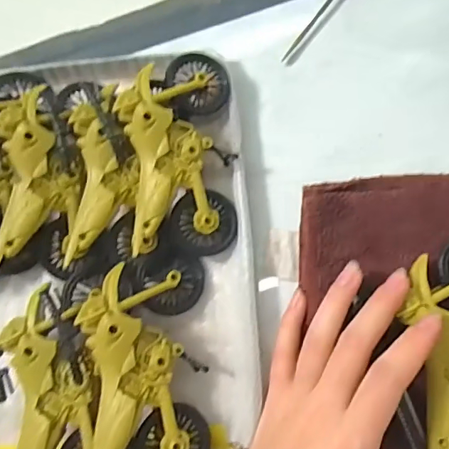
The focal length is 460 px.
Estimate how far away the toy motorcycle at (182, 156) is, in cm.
26.8
